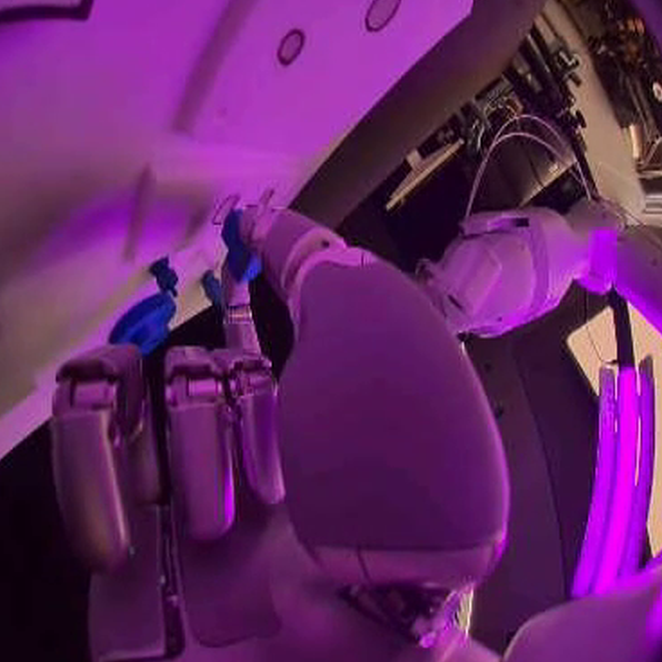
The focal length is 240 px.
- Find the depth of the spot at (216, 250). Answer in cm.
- The depth is 18.3 cm.
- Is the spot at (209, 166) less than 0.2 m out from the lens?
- yes
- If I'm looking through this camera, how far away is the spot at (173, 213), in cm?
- Its depth is about 9.6 cm.
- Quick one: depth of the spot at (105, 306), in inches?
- I'd say 4.1 in.
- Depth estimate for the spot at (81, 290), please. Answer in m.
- That's 0.075 m.
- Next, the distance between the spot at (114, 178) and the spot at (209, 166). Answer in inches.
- approx 1.8 in
